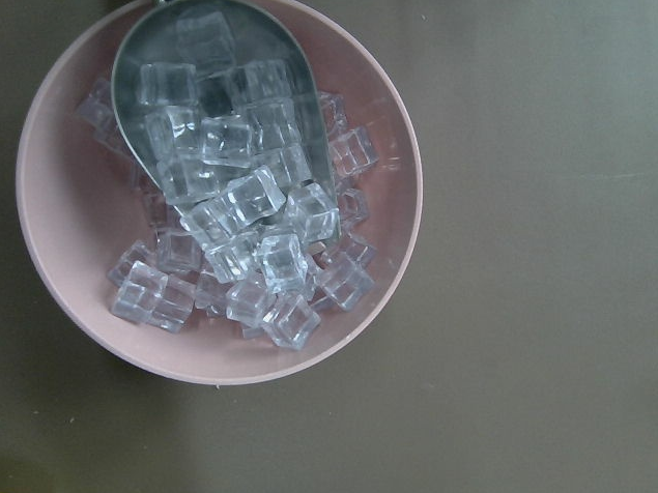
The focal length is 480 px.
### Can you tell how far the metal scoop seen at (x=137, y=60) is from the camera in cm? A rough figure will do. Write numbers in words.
Twenty-three centimetres.

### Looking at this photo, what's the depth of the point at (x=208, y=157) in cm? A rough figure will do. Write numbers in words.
Twenty-five centimetres.

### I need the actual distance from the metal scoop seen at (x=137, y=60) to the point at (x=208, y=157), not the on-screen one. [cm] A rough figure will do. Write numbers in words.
Six centimetres.

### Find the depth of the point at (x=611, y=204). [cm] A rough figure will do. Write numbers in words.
Thirty-eight centimetres.

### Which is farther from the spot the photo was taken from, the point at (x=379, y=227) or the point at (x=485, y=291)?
The point at (x=485, y=291).

